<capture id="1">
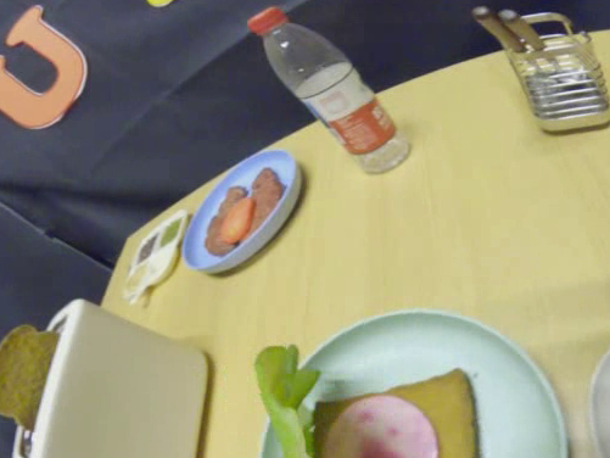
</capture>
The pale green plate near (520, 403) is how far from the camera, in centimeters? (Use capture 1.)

17.5cm

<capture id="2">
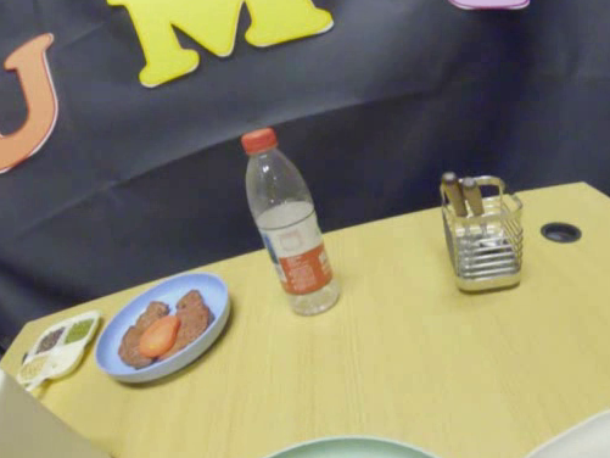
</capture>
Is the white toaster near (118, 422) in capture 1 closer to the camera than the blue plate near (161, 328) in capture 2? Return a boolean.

true

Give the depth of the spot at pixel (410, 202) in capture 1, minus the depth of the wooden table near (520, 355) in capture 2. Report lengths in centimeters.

7.0cm

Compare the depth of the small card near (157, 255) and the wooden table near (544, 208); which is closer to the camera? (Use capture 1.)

the wooden table

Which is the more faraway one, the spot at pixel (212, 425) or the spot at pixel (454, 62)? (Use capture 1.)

the spot at pixel (454, 62)

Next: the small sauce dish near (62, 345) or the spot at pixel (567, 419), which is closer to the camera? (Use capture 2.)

the spot at pixel (567, 419)

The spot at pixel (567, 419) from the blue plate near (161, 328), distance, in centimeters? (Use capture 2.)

45.7cm

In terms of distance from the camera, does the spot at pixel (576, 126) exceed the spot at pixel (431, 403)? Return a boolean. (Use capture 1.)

true

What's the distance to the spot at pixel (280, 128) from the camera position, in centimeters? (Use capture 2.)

67.8cm

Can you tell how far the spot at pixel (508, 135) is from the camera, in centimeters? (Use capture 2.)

67.6cm

